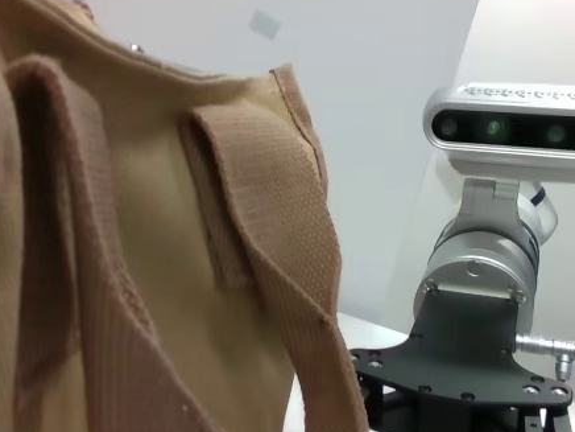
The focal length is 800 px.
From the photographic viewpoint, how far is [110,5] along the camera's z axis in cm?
82.5

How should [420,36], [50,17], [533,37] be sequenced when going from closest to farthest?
[50,17] < [420,36] < [533,37]

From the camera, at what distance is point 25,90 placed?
15.9cm

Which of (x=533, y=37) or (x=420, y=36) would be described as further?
(x=533, y=37)

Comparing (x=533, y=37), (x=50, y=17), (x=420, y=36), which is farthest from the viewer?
(x=533, y=37)

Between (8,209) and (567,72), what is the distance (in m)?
1.941

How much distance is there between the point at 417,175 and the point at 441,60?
0.388ft

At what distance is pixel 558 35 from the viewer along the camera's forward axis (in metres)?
1.898

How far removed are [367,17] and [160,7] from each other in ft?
0.683

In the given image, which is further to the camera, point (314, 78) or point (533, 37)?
point (533, 37)

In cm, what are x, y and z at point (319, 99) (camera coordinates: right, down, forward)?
(3.3, -11.9, 82.9)

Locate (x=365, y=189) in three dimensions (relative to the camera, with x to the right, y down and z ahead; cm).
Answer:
(8.3, -2.8, 84.8)

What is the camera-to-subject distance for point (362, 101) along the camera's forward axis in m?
0.825

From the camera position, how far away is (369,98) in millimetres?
824

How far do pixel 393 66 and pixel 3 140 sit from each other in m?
0.716

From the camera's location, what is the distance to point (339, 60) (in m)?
0.817

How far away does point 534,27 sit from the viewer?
1899 mm

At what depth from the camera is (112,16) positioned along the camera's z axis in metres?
0.828

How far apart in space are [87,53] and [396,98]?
665 millimetres

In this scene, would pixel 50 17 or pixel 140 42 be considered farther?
pixel 140 42

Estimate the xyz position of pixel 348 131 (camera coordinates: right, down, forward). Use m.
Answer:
(0.064, -0.088, 0.835)

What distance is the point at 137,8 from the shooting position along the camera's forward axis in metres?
0.823

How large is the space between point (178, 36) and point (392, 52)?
21.7 cm
